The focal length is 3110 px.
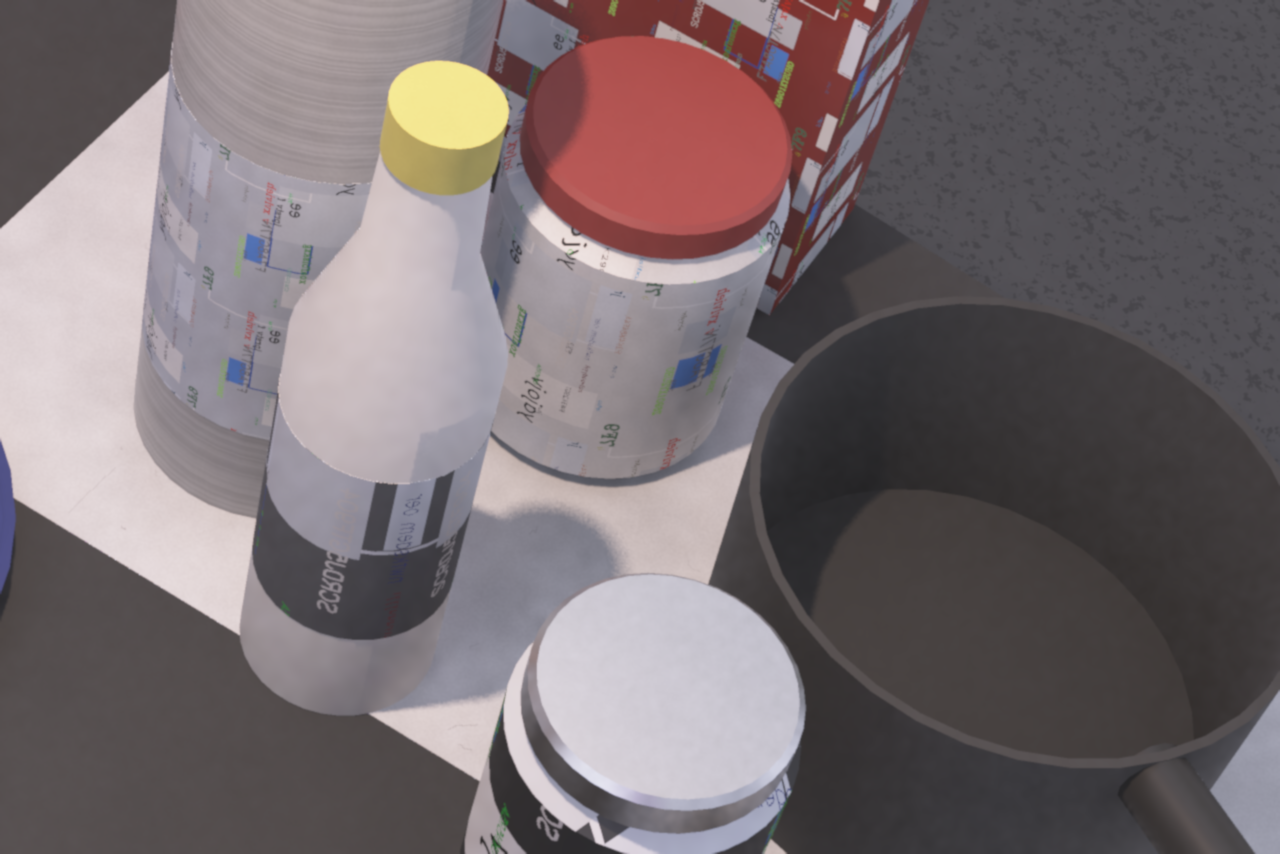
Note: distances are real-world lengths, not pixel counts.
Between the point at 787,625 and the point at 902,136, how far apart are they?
1.32 metres

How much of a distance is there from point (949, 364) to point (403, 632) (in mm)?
197

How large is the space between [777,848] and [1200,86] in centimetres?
141.8

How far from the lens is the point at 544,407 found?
97.5cm

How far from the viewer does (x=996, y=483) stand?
1.02 metres

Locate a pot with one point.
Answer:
[1009, 585]

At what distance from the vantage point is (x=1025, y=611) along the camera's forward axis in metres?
1.00

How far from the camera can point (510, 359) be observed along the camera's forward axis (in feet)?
3.19

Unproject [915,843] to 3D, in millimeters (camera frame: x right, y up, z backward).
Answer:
(79, -119, -891)

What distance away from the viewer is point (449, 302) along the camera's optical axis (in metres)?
0.81

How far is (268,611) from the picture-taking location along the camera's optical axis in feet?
2.97

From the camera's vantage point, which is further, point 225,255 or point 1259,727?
point 1259,727

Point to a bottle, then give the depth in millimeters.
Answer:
(383, 415), 820 millimeters

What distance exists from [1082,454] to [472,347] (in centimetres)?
25.6

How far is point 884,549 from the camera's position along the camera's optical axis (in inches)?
39.48

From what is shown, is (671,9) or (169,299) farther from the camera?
(671,9)

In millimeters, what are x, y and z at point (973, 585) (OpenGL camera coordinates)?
(107, -51, -1001)

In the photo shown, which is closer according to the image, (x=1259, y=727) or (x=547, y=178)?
(x=547, y=178)

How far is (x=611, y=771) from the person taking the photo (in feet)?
2.50
